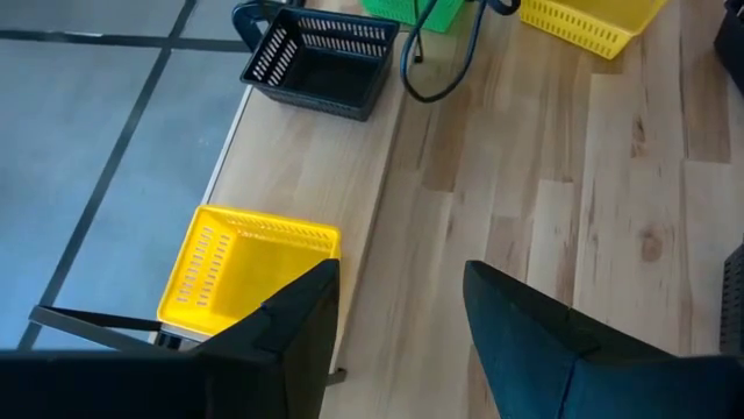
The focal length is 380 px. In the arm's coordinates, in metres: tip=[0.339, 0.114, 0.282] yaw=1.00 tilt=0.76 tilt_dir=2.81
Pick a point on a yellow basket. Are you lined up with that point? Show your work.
Yellow basket: at (249, 250)
Going straight down, the gripper lands at: (453, 341)
Error right in the image: about -0.206 m
Error up in the image: about 0.092 m
Image right, in the arm's axes = (cos(yaw), sin(yaw)) = (cos(1.00), sin(1.00)) = (0.540, 0.841)
Image up, in the arm's axes = (-sin(yaw), cos(yaw)) = (-0.841, 0.540)
Move = error right * image right + error up * image up = -0.206 * (0.540, 0.841) + 0.092 * (-0.841, 0.540) = (-0.189, -0.124) m
Goal = tip + move = (0.339, 0.114) + (-0.189, -0.124) = (0.150, -0.010) m
Length of the move = sqrt((-0.189)^2 + (-0.124)^2) = 0.226 m
Lined up (within 0.02 m)? 0.226 >= 0.02, so no
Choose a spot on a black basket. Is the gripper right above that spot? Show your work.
Black basket: at (319, 65)
Going straight down, the gripper lands at: (453, 341)
Error right in the image: about -0.141 m
Error up in the image: about 0.337 m
Image right, in the arm's axes = (cos(yaw), sin(yaw)) = (cos(1.00), sin(1.00)) = (0.540, 0.841)
Image up, in the arm's axes = (-sin(yaw), cos(yaw)) = (-0.841, 0.540)
Move = error right * image right + error up * image up = -0.141 * (0.540, 0.841) + 0.337 * (-0.841, 0.540) = (-0.360, 0.063) m
Goal = tip + move = (0.339, 0.114) + (-0.360, 0.063) = (-0.021, 0.177) m
Length of the move = sqrt((-0.360)^2 + 0.063^2) = 0.365 m
Lined up (within 0.02 m)? 0.365 >= 0.02, so no
